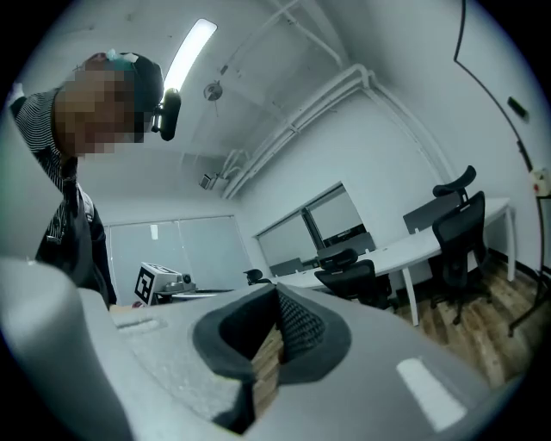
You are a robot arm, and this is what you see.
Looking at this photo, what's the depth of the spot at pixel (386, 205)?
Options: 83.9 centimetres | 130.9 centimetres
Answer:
130.9 centimetres
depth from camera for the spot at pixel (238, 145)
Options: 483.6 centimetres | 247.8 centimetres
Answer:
247.8 centimetres
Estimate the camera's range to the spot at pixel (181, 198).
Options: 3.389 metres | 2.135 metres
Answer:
2.135 metres
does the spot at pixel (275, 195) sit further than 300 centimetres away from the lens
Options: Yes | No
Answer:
No
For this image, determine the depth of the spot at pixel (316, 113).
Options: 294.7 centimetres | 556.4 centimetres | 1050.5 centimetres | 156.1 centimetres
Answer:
156.1 centimetres
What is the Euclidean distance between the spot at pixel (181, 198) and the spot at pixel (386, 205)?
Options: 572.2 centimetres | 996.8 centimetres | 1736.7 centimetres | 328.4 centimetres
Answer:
328.4 centimetres
